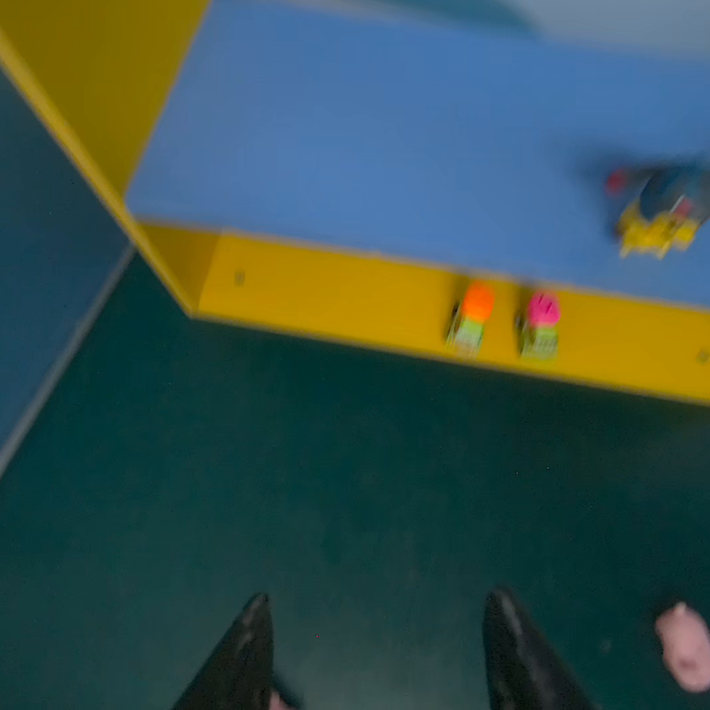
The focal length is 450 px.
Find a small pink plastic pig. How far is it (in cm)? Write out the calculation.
Position in the image: (692, 659)
Edges: (666, 665), (709, 633)
Size in pixels = sqrt((709 - 666)^2 + (665 - 633)^2) = 54 px
Real size ≈ 3.6 cm
Distance = focal length * real size / size in pixels = 450 * 3.6 / 54 = 30.0 cm
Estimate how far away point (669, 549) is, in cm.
34.7
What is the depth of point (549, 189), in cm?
28.4
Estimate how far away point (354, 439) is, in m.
0.370
